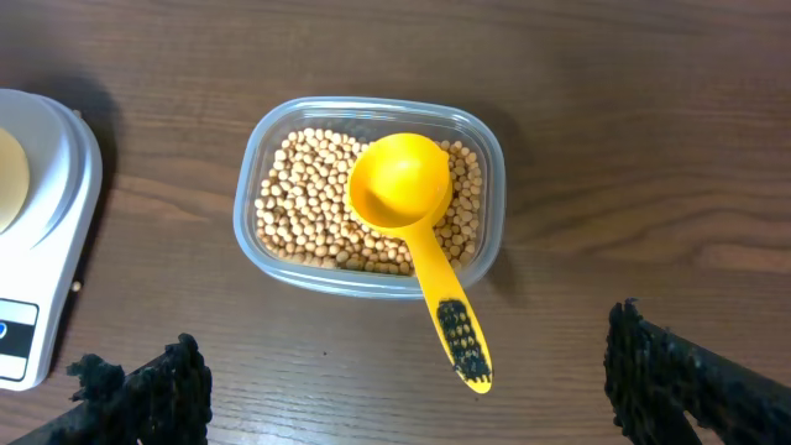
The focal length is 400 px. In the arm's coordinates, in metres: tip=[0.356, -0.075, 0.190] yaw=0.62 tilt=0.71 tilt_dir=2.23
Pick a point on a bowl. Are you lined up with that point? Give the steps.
Bowl: pixel (368, 118)
Going straight down, the gripper lands at: (403, 347)
Error right in the image ≈ -0.021 m
Error up in the image ≈ 0.143 m
Image right, in the arm's axes = (cos(yaw), sin(yaw)) = (cos(0.62), sin(0.62)) = (0.814, 0.581)
Image up, in the arm's axes = (-sin(yaw), cos(yaw)) = (-0.581, 0.814)
Move = error right × image right + error up × image up = -0.021 × (0.814, 0.581) + 0.143 × (-0.581, 0.814) = (-0.100, 0.104) m
New position = tip + move = (0.356, -0.075) + (-0.100, 0.104) = (0.256, 0.029) m
Length of the move = √((-0.100)² + 0.104²) = 0.144 m
Lined up (within 0.02 m)? 0.144 ≥ 0.02, so no
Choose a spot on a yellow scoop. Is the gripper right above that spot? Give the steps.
Yellow scoop: pixel (399, 190)
Going straight down, the gripper lands at: (403, 347)
Error right in the image ≈ -0.001 m
Error up in the image ≈ 0.099 m
Image right, in the arm's axes = (cos(yaw), sin(yaw)) = (cos(0.62), sin(0.62)) = (0.814, 0.581)
Image up, in the arm's axes = (-sin(yaw), cos(yaw)) = (-0.581, 0.814)
Move = error right × image right + error up × image up = -0.001 × (0.814, 0.581) + 0.099 × (-0.581, 0.814) = (-0.058, 0.080) m
New position = tip + move = (0.356, -0.075) + (-0.058, 0.080) = (0.298, 0.005) m
Length of the move = √((-0.058)² + 0.080²) = 0.099 m
Lined up (within 0.02 m)? 0.099 ≥ 0.02, so no
